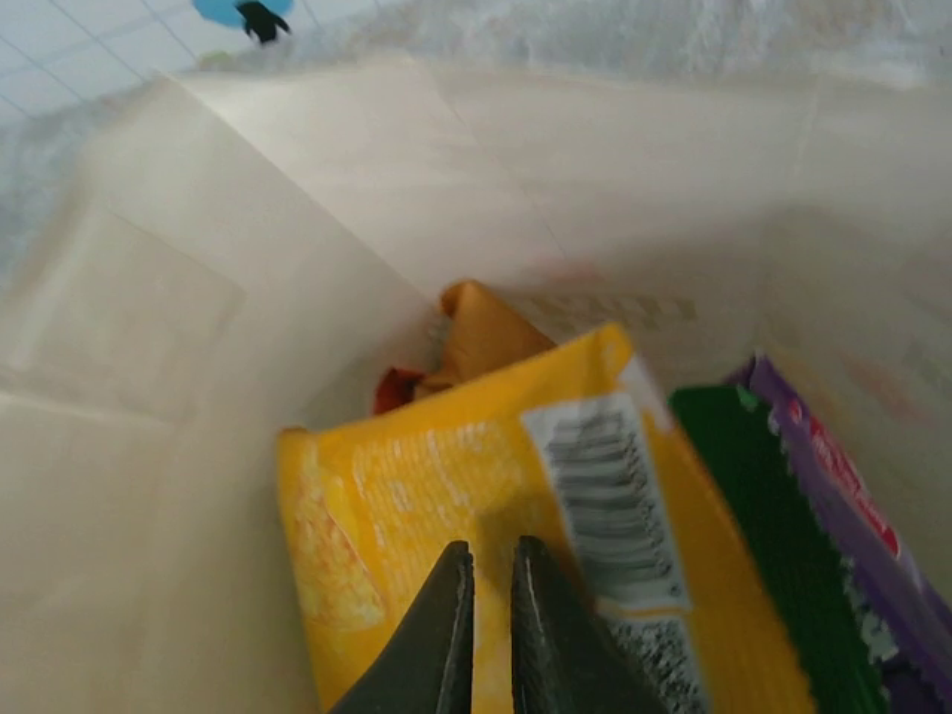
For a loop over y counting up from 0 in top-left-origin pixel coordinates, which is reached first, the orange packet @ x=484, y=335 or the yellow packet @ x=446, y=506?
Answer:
the orange packet
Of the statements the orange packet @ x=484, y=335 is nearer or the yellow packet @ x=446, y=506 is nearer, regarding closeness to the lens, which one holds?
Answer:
the yellow packet is nearer
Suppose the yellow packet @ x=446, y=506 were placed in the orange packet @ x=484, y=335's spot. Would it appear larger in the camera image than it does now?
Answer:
no
